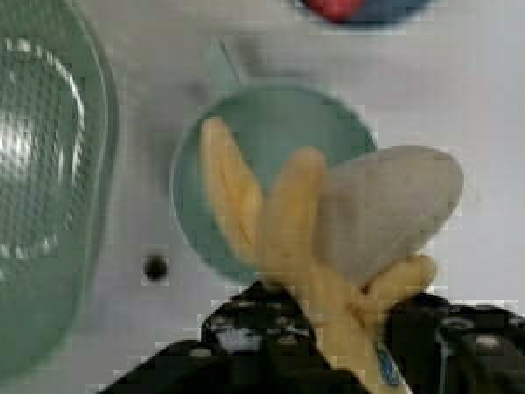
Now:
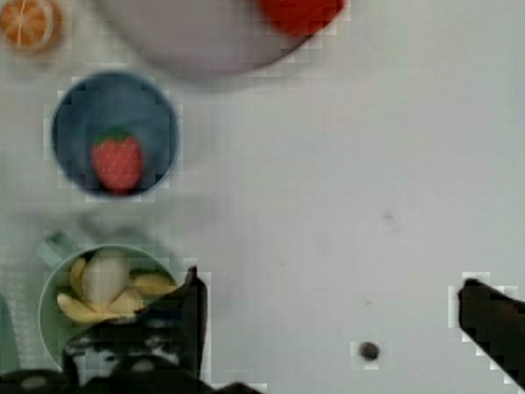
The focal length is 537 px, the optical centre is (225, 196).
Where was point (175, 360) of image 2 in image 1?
on the gripper
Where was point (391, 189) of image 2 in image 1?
hidden
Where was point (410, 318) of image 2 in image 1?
out of view
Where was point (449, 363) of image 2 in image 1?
out of view
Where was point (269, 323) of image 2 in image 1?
out of view
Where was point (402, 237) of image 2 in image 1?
out of view
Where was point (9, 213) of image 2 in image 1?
out of view
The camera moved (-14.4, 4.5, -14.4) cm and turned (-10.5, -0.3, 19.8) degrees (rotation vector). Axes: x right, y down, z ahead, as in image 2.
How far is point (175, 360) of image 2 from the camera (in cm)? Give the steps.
Same point in image 1: it moves with the camera, so can't triangulate
Estimated depth ≈ 10.8 cm
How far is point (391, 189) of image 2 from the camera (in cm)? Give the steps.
Same point in image 1: hidden, so can't triangulate
Estimated depth ≈ 49.2 cm
